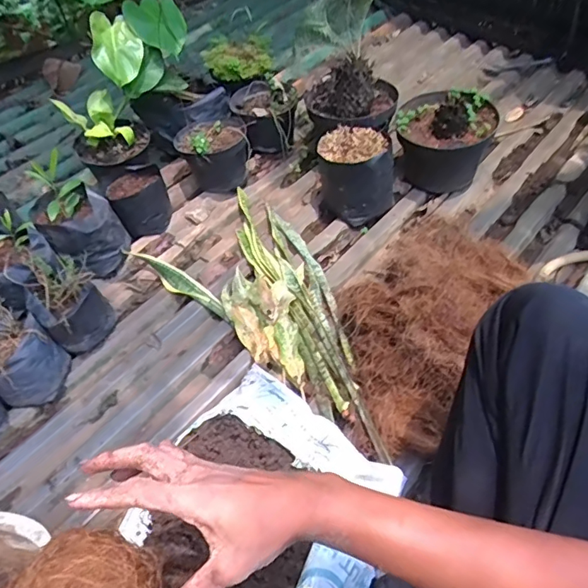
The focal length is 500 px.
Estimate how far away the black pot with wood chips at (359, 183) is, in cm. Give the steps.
Endpoints: (355, 126), (355, 227)
Physical size ≈ 22.3 cm
Size in the image = 227 - 126 = 101 px
Depth = focal length × physical size / size in the image = 500 × 22.3 / 101 = 110.4 cm
